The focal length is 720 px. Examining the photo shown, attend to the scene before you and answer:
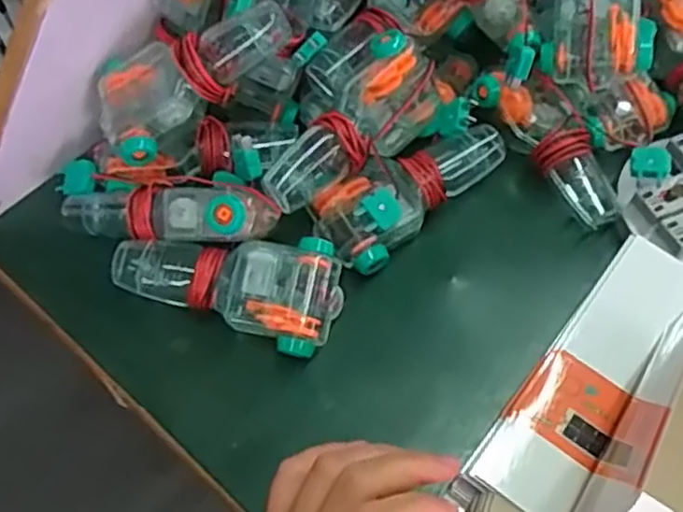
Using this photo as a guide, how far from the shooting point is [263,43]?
15.65 inches

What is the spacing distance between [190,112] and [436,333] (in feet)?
0.626

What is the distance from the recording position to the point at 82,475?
3.512 ft

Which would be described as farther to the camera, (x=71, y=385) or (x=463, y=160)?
(x=71, y=385)

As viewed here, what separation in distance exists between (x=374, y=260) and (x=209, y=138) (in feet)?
0.410

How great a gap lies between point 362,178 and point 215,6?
0.441 ft

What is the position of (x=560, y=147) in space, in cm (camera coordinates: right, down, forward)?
(13.6, -6.8, 44.8)

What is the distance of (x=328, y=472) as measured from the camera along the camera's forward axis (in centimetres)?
31.9

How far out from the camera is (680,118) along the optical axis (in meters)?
0.470

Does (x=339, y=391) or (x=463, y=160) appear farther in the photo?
(x=463, y=160)

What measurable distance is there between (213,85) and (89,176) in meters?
0.095

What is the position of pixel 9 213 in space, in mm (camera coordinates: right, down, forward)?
(-204, -26, 443)

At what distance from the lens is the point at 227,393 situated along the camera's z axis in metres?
0.397

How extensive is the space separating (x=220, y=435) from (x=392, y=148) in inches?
7.50

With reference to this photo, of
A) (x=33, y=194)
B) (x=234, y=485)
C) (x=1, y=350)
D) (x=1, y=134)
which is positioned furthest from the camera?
(x=1, y=350)

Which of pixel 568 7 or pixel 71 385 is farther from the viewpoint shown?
pixel 71 385

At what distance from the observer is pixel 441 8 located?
1.511 ft

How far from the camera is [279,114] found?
464 millimetres

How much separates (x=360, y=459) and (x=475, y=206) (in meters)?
0.206

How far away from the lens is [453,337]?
0.424 metres

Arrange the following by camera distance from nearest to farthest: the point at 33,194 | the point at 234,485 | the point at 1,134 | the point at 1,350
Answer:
1. the point at 234,485
2. the point at 1,134
3. the point at 33,194
4. the point at 1,350

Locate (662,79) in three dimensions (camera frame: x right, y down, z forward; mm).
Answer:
(209, -115, 469)

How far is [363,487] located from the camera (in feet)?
0.985
